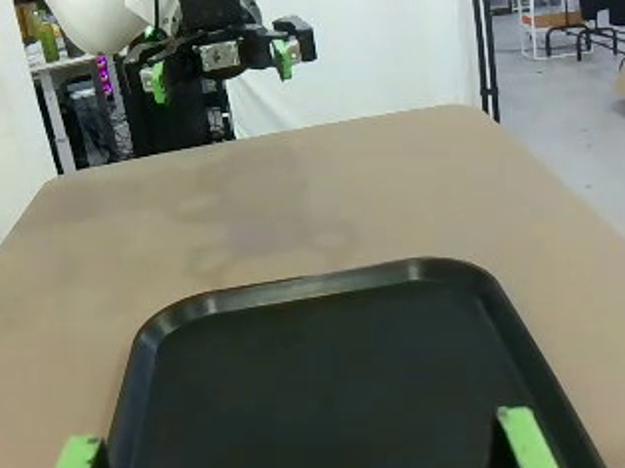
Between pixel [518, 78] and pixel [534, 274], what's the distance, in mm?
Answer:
3929 mm.
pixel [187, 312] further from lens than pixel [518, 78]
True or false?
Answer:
False.
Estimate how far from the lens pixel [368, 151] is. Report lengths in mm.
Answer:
825 mm.
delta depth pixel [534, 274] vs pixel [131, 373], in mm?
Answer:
71 mm.
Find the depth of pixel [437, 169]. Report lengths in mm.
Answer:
752 mm.
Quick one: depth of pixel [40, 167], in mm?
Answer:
1766 mm.
